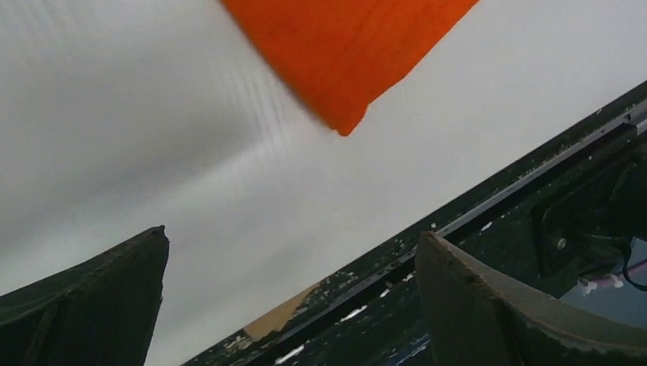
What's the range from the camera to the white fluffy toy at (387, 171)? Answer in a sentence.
I can't spot any white fluffy toy.

So how much further back is the spot at (427, 90) than the spot at (44, 78), then? Answer in a sentence.
The depth of the spot at (427, 90) exceeds that of the spot at (44, 78) by 9 cm.

